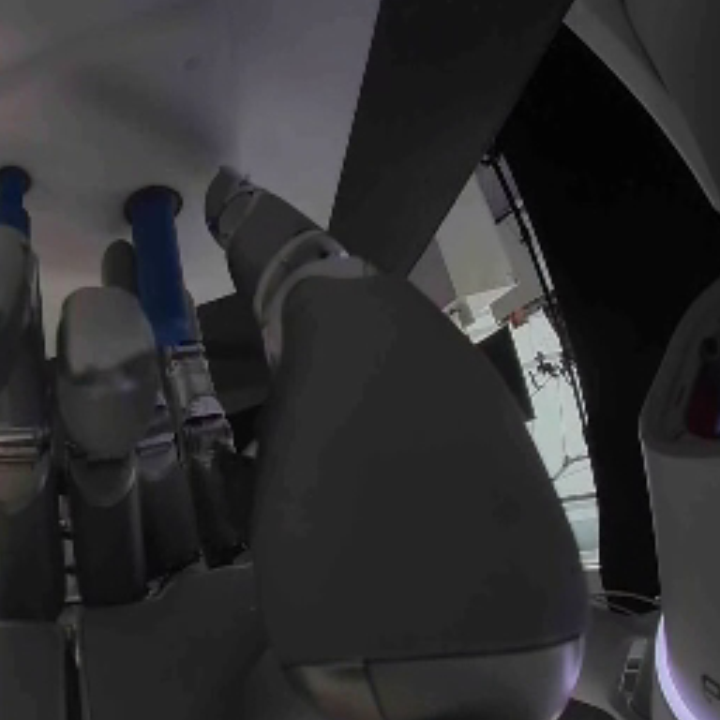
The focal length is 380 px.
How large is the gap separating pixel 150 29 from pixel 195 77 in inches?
0.74

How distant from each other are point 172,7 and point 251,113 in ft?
0.147

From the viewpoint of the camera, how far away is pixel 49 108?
0.065m

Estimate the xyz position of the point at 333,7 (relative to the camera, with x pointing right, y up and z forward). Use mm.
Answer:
(-4, 81, 91)

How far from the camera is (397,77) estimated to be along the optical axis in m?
0.130

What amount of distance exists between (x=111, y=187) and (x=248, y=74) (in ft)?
0.176

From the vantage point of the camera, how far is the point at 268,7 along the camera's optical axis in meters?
0.082

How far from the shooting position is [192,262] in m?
0.167

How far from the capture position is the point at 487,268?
1.692m

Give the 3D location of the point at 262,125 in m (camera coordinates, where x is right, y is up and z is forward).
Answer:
(-0.031, 0.065, 0.118)

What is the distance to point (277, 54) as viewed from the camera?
97 millimetres

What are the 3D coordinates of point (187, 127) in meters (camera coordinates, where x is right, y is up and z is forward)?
(-0.051, 0.057, 0.099)

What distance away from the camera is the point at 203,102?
0.310 ft

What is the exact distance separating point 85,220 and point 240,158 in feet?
0.195

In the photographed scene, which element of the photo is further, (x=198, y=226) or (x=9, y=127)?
(x=198, y=226)

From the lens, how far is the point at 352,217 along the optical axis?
21.0 centimetres

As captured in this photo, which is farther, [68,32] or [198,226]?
[198,226]

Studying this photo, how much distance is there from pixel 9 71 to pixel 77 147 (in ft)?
0.095

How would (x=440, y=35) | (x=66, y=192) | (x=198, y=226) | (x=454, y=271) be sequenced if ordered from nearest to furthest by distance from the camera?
1. (x=66, y=192)
2. (x=440, y=35)
3. (x=198, y=226)
4. (x=454, y=271)

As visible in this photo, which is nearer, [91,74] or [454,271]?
[91,74]

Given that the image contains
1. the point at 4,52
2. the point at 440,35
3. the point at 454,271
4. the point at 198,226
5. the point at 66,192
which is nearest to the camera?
the point at 4,52

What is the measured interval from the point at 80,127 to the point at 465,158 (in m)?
0.193

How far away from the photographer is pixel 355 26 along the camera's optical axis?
10.1cm
